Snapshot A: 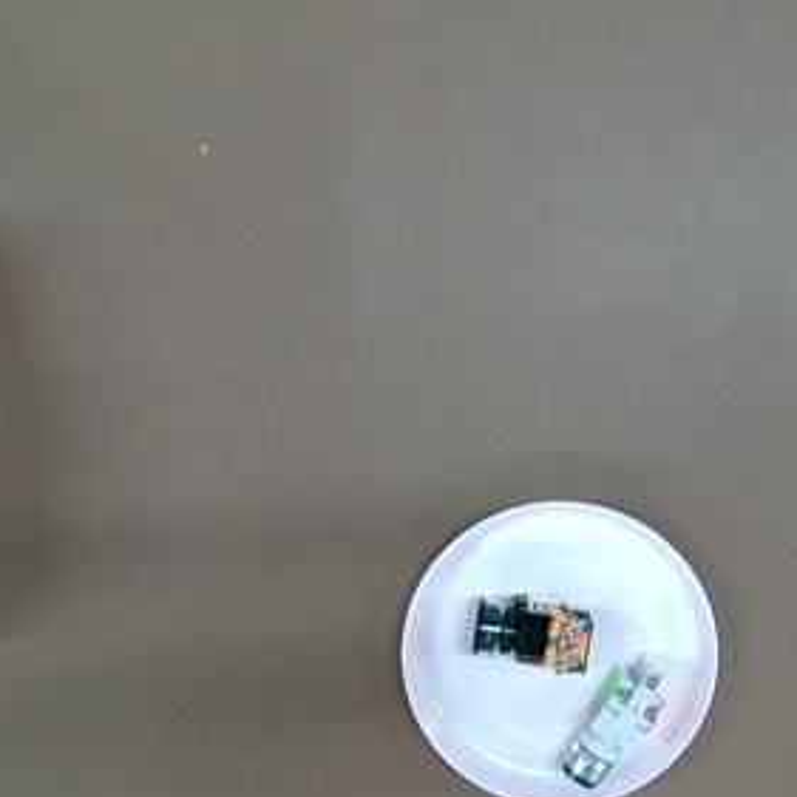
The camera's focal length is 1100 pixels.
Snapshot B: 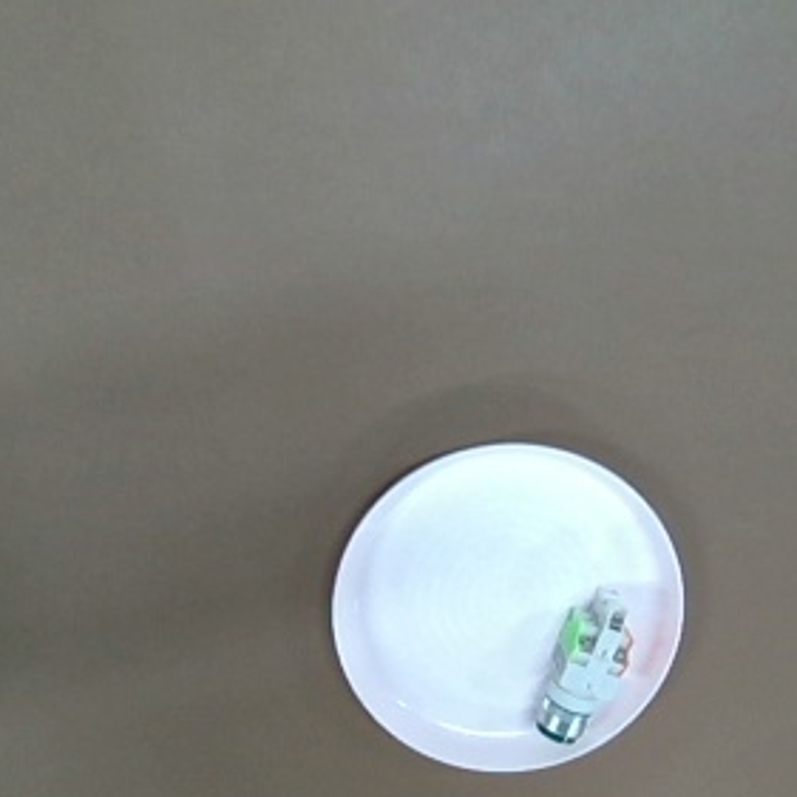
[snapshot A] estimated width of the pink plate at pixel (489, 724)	184 millimetres
